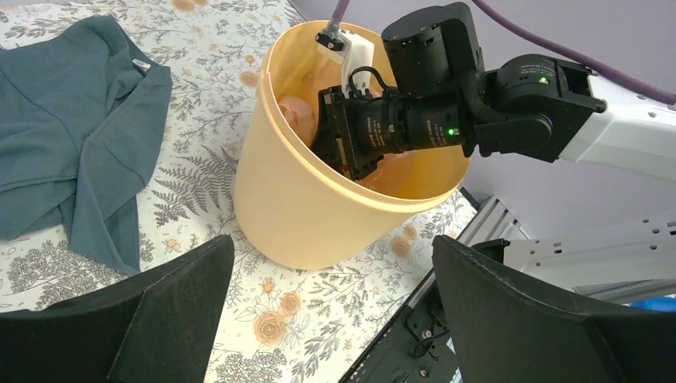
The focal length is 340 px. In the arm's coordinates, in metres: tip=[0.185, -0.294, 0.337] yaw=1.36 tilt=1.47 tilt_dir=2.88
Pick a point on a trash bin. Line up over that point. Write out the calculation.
Trash bin: at (313, 217)
Going straight down, the gripper lands at: (215, 350)
Error right in the image ≈ 0.047 m
Error up in the image ≈ 0.099 m
Image right, in the arm's axes = (cos(yaw), sin(yaw)) = (cos(1.36), sin(1.36)) = (0.209, 0.978)
Image up, in the arm's axes = (-sin(yaw), cos(yaw)) = (-0.978, 0.209)
Move = error right · image right + error up · image up = 0.047 · (0.209, 0.978) + 0.099 · (-0.978, 0.209) = (-0.087, 0.067) m
New position = tip + move = (0.185, -0.294) + (-0.087, 0.067) = (0.098, -0.227) m
Distance to move = √((-0.087)² + 0.067²) = 0.110 m
Lined up before the move (within 0.02 m)? 0.110 ≥ 0.02, so no
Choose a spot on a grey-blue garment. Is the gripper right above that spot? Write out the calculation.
Grey-blue garment: at (85, 103)
Going straight down, the gripper lands at: (215, 350)
Error right in the image ≈ -0.220 m
Error up in the image ≈ 0.268 m
Image right, in the arm's axes = (cos(yaw), sin(yaw)) = (cos(1.36), sin(1.36)) = (0.209, 0.978)
Image up, in the arm's axes = (-sin(yaw), cos(yaw)) = (-0.978, 0.209)
Move = error right · image right + error up · image up = -0.220 · (0.209, 0.978) + 0.268 · (-0.978, 0.209) = (-0.308, -0.159) m
New position = tip + move = (0.185, -0.294) + (-0.308, -0.159) = (-0.123, -0.453) m
Distance to move = √((-0.308)² + (-0.159)²) = 0.347 m
Lined up (within 0.02 m)? 0.347 ≥ 0.02, so no
